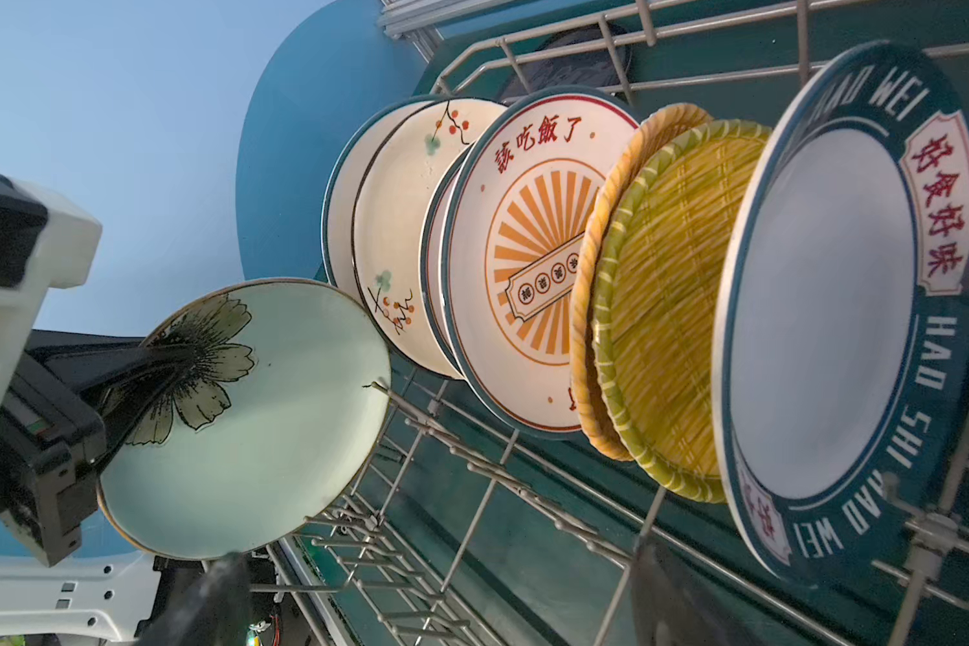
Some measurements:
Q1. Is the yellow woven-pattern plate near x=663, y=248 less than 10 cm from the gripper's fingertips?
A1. No

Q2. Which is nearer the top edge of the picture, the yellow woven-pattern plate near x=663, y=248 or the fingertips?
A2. The yellow woven-pattern plate near x=663, y=248

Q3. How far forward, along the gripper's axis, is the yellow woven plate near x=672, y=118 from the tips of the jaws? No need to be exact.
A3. 16 cm

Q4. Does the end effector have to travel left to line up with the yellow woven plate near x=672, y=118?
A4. No

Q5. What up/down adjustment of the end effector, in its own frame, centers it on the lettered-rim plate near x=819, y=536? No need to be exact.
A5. Down 7 cm

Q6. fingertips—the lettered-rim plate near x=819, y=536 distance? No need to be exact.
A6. 19 cm

